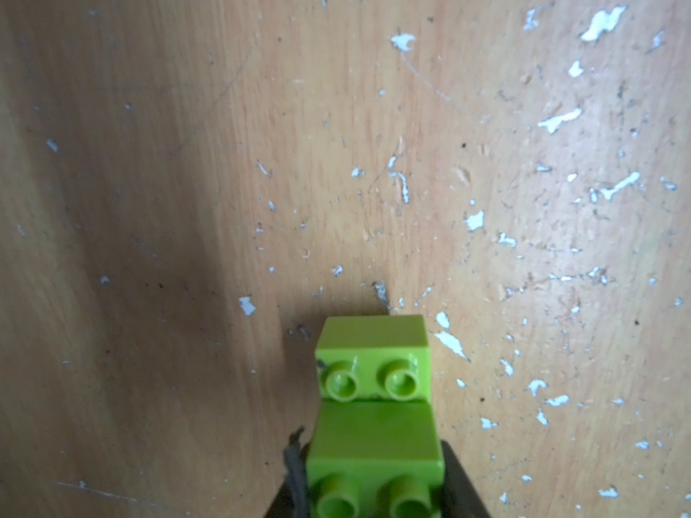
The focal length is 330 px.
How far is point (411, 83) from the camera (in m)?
0.098
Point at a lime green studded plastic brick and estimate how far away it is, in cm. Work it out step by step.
Pixel: (376, 467)
Edges: (307, 479), (443, 479)
Size in pixels = 443 − 307 = 136 px
Real size ≈ 2.9 cm
Depth = focal length × real size / size in pixels = 330 × 2.9 / 136 = 7.0 cm
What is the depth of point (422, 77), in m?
0.097
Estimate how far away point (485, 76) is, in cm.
9.6
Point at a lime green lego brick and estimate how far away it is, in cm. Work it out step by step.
Pixel: (373, 350)
Edges: (316, 358), (430, 358)
Size in pixels = 430 − 316 = 114 px
Real size ≈ 2.9 cm
Depth = focal length × real size / size in pixels = 330 × 2.9 / 114 = 8.4 cm
